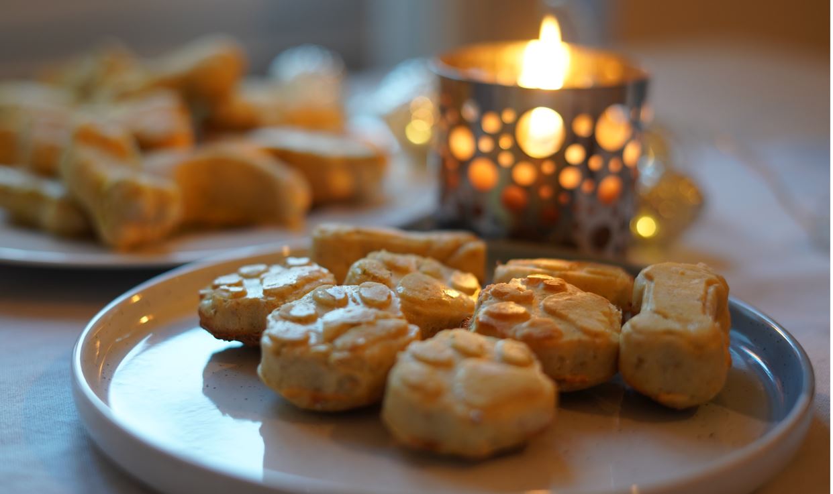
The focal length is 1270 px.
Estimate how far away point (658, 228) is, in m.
0.49
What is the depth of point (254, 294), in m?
0.36
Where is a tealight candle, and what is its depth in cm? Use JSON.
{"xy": [539, 141], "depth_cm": 44.5}
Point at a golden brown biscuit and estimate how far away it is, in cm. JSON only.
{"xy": [466, 394], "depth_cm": 30.2}
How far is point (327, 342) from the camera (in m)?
0.32
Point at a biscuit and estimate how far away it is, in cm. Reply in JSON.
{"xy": [396, 240], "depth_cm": 39.2}
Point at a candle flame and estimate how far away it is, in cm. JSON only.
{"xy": [546, 58], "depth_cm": 49.1}
